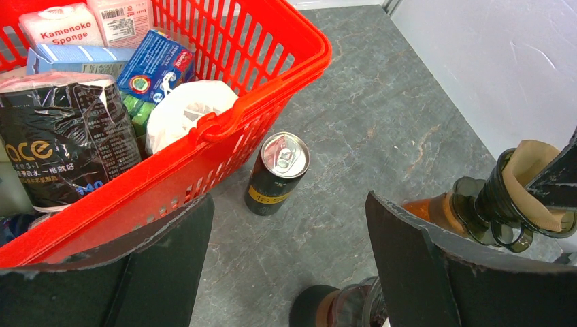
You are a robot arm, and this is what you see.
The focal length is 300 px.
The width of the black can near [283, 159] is 5.0 centimeters.
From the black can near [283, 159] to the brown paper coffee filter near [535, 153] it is 27.7 centimeters.
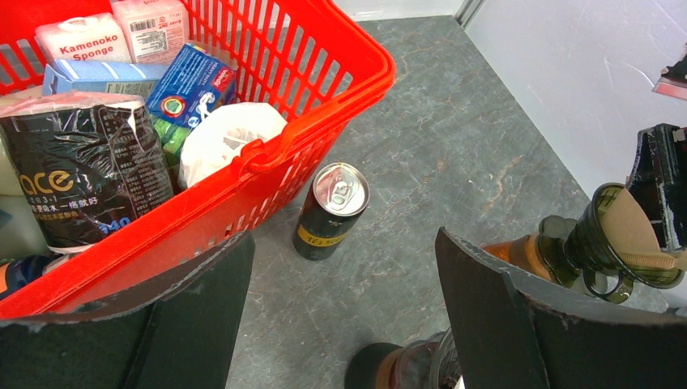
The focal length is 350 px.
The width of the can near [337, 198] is 5.2 centimeters.
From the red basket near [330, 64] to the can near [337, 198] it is 12.0 centimeters.
